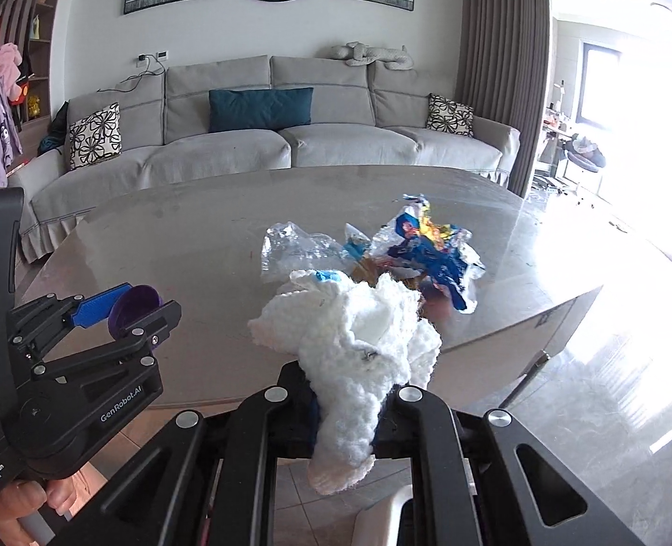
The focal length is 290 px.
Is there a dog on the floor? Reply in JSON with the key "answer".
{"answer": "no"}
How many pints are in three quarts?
There are six pints in three quarts.
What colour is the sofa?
Light grey
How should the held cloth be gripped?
Firmly, by a thick bunched fold
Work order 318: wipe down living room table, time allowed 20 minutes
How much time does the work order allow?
The work order allows 20 minutes.
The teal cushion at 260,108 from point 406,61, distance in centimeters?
It comes to 121.5 cm.
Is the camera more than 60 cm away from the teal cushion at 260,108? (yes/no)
Yes
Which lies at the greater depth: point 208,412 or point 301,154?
Point 301,154.
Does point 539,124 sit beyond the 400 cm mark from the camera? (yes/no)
No
